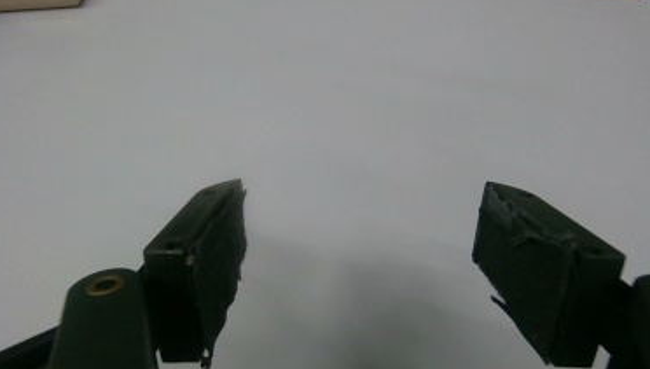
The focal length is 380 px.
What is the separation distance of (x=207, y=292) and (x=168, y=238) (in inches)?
0.50

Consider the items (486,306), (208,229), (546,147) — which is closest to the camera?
(208,229)

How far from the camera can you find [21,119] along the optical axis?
0.223 metres

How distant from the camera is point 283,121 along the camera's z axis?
0.723 ft

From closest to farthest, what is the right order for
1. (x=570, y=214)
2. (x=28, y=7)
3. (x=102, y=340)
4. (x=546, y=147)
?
(x=102, y=340), (x=570, y=214), (x=546, y=147), (x=28, y=7)

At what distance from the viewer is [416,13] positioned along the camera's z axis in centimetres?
29.8

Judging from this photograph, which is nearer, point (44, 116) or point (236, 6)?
point (44, 116)

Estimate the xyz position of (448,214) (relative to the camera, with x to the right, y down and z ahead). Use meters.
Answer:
(0.058, 0.014, 0.180)

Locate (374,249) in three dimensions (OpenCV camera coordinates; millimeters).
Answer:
(22, 29, 168)

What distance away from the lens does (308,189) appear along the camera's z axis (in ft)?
0.621

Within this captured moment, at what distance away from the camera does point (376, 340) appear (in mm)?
144

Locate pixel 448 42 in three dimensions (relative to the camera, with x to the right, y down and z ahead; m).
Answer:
(0.088, -0.101, 0.271)

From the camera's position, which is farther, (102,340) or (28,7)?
(28,7)

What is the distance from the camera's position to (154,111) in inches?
8.92

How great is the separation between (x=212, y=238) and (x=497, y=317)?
0.123 metres

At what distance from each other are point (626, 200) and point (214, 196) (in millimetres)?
198

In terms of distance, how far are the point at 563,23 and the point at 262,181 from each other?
0.261 meters

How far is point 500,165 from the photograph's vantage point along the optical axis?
0.651ft

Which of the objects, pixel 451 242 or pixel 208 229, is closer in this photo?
pixel 208 229

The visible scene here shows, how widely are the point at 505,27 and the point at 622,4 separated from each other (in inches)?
4.30

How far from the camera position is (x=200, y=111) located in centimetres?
22.6

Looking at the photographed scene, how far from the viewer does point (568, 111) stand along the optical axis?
225 millimetres

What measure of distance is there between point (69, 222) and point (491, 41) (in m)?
0.285
